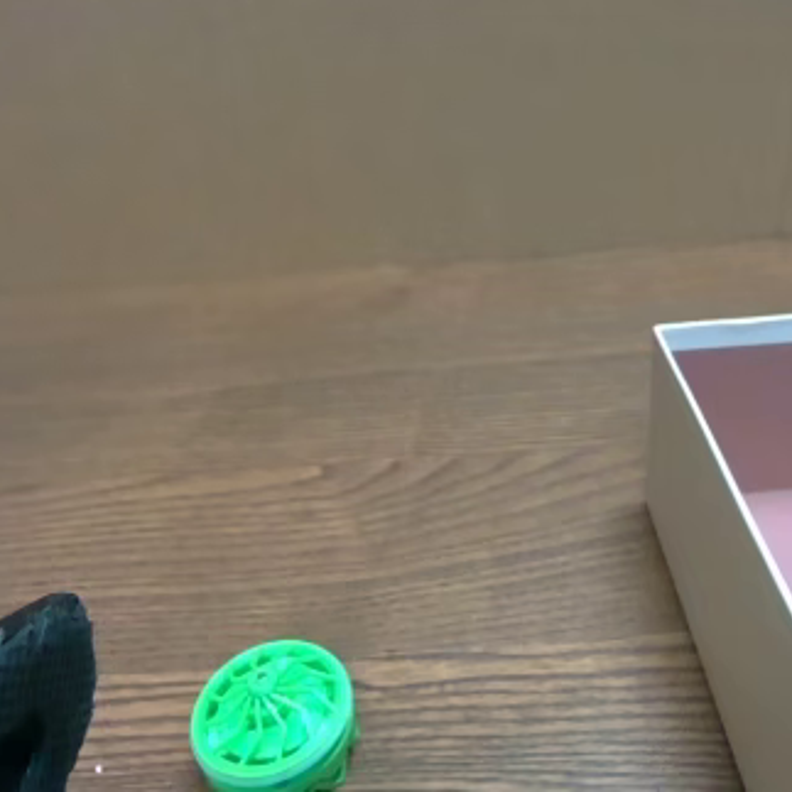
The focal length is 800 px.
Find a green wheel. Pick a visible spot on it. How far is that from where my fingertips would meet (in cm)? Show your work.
Where the fingertips would meet: pixel (476, 635), depth ≈ 9.5 cm
Green wheel: pixel (273, 727), depth ≈ 24.8 cm
Ahead = object depth − fingertip depth = 24.8 − 9.5 = 15.3 cm
Right of the fingertips ≈ -6.5 cm
Down from the fingertips ≈ 8.3 cm
Straight-line distance = √(ahead² + right² + down²) = √(15.3² + (-6.5)² + 8.3²) = 18.6 cm
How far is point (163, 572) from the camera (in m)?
0.34
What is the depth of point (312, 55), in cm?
53.2
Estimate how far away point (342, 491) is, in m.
0.38
